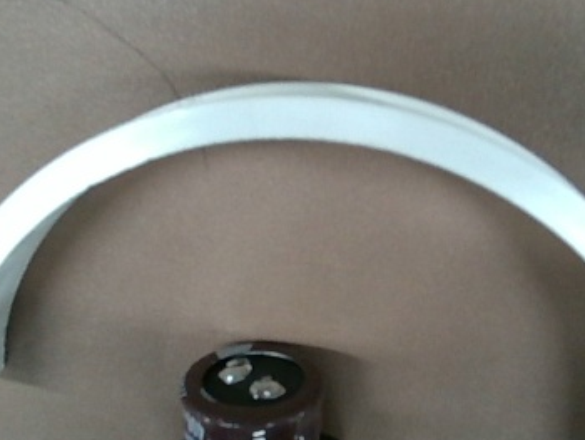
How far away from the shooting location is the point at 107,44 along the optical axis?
0.424 ft

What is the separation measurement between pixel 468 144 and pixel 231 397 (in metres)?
0.068

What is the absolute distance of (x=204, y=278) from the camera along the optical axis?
0.143m

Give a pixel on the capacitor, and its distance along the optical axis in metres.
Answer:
(251, 429), 0.122 metres

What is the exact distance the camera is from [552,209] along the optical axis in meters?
0.105

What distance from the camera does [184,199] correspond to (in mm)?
138

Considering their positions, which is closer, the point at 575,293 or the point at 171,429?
the point at 575,293

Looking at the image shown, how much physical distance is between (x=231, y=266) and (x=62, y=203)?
40 mm

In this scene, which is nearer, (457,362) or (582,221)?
(582,221)

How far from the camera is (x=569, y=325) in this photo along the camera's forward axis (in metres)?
0.135

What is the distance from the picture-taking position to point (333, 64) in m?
0.125

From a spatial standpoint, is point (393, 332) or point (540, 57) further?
point (393, 332)

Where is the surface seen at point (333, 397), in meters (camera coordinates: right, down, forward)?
(0.010, 0.041, 0.149)

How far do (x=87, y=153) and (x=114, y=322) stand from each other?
5.1cm

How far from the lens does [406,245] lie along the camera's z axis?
13.5 cm

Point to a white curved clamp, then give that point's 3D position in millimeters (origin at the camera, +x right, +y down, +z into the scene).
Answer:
(313, 127), at (3, -15, 105)

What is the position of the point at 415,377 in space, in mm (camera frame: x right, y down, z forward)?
(28, 36, 144)

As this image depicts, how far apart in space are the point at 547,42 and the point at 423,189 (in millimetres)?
35

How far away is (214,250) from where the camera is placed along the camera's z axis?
5.53 inches
